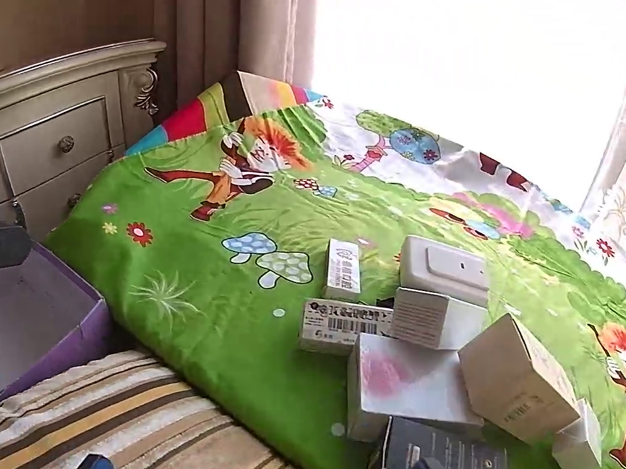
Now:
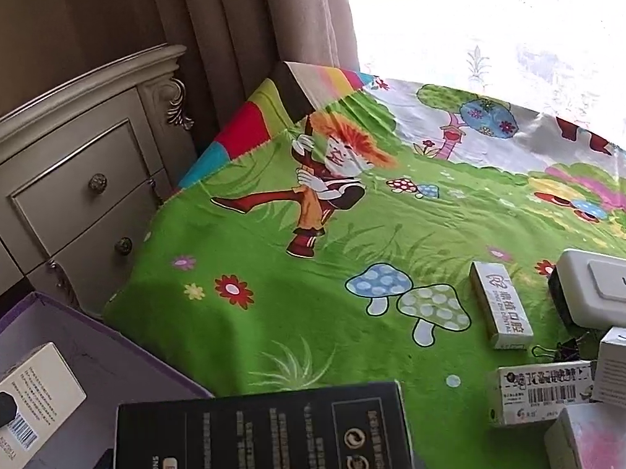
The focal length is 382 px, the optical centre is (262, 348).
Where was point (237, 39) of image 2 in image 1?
[209, 46]
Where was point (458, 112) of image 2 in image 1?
[387, 137]
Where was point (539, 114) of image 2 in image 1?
[463, 148]
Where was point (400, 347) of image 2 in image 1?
[246, 286]
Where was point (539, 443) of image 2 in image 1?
[342, 369]
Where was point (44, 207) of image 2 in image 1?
[19, 155]
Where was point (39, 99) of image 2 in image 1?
[37, 66]
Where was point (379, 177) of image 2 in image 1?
[290, 175]
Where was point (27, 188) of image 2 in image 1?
[10, 135]
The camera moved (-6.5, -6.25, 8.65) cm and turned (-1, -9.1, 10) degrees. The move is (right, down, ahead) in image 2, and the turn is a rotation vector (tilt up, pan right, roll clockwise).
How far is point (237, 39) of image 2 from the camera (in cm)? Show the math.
In image 1: (209, 46)
Lens distortion: too large to triangulate
Depth by eye ≈ 41.7 cm
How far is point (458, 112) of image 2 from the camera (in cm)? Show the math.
In image 1: (387, 137)
Lens distortion: too large to triangulate
Depth by eye ≈ 46.9 cm
